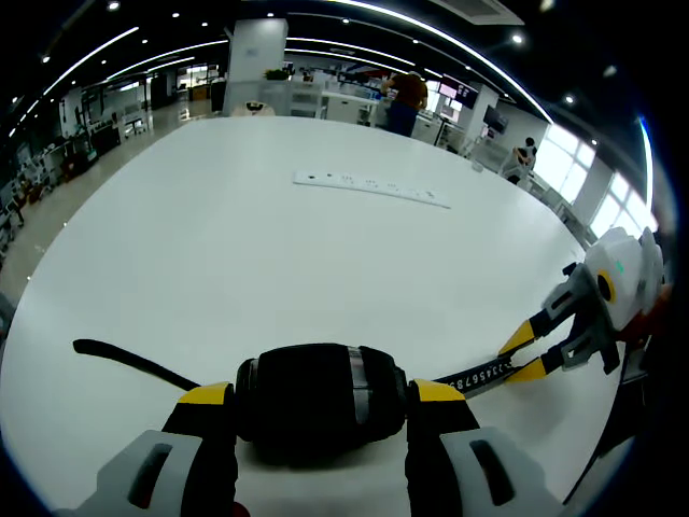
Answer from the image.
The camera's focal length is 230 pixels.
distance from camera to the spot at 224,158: 0.367 m.
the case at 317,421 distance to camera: 0.066 m.
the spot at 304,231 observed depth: 0.256 m.
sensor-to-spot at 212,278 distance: 0.190 m.
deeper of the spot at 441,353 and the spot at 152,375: The spot at 441,353.
